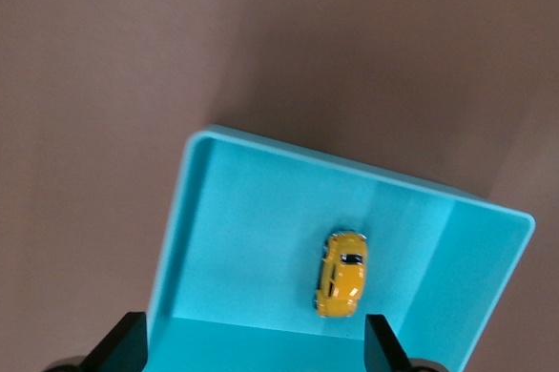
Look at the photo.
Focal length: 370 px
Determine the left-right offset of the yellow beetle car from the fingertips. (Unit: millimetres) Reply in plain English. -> Looks like 78 mm to the right.
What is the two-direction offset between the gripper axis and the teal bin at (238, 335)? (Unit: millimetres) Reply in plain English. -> Go 38 mm to the left and 132 mm down.
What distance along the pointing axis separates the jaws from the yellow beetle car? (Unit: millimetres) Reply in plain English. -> Around 224 mm forward.
